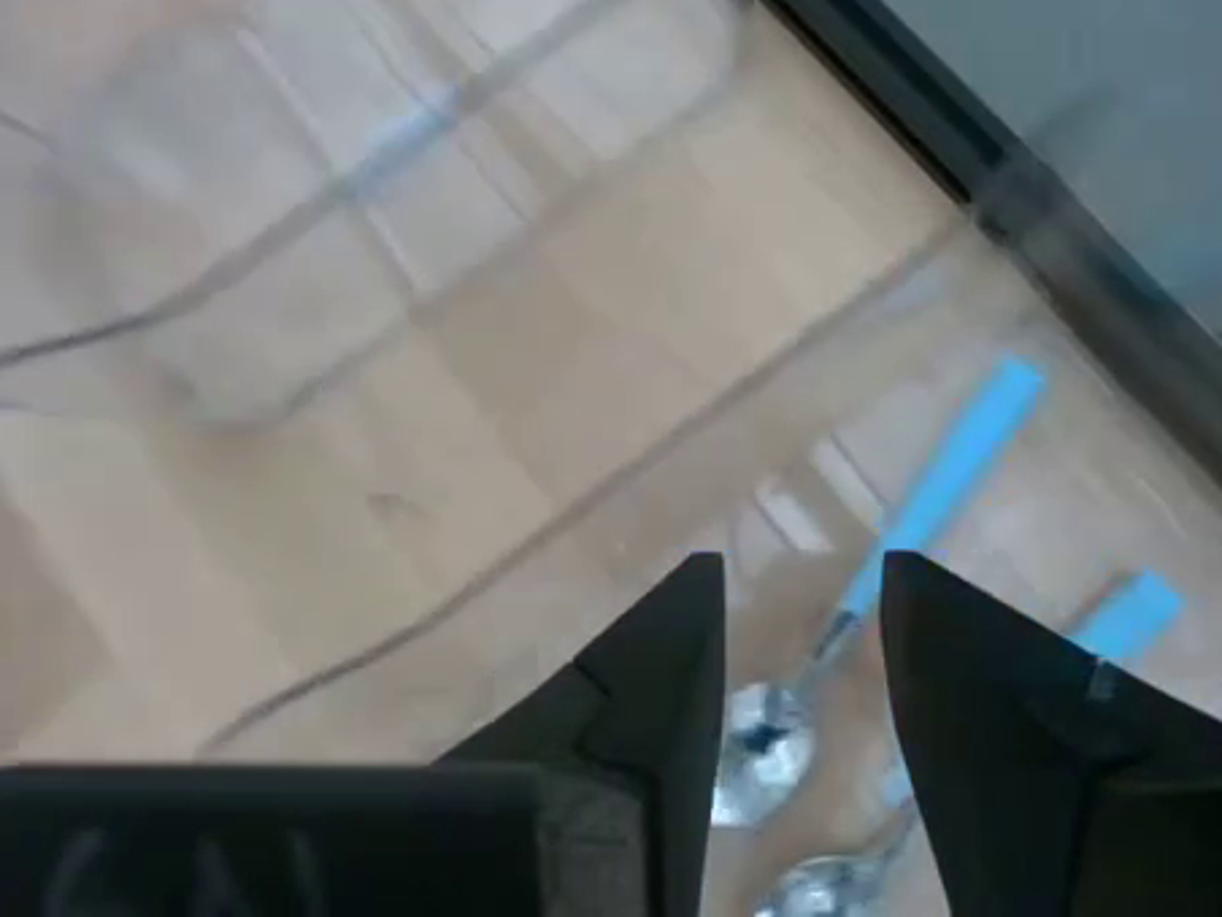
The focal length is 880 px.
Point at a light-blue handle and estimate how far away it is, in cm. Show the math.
Position in the image: (996, 412)
Endpoints: (855, 615), (1028, 363)
Apparent span = sqrt((1028 - 855)^2 + (615 - 363)^2) = 306 px
Physical span ≈ 9.2 cm
Depth = focal length * physical span / apparent span = 880 * 9.2 / 306 = 26.5 cm
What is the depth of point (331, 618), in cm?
27.3
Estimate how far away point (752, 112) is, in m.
0.291
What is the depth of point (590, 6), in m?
0.303
